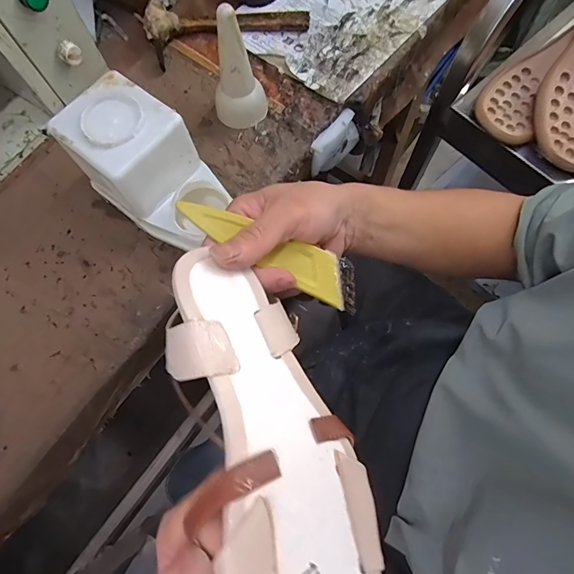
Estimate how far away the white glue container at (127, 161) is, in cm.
44.0
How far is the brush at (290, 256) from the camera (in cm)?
26.3
